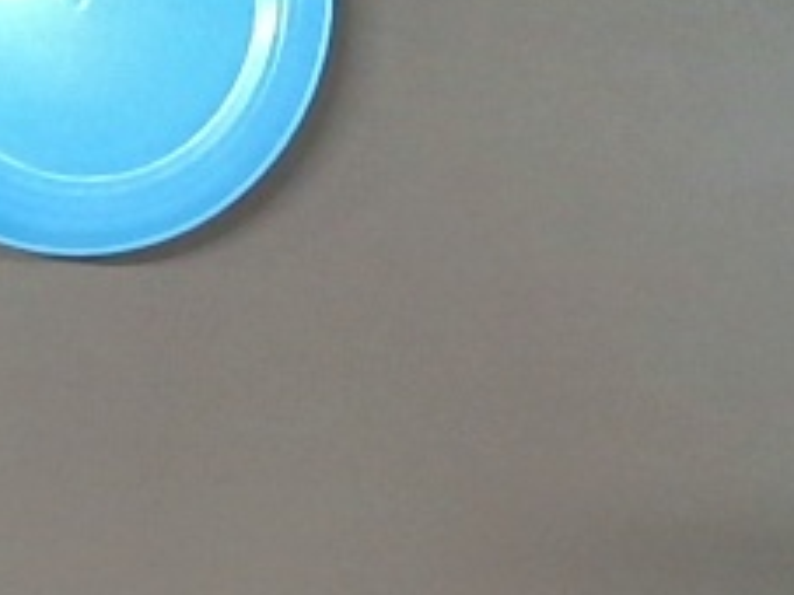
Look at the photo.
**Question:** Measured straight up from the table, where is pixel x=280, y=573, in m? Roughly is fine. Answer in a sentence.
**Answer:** Relative to the table, the height of pixel x=280, y=573 is 0.00 metres.

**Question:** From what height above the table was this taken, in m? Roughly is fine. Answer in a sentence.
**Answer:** The camera is 0.56 metres above the table.

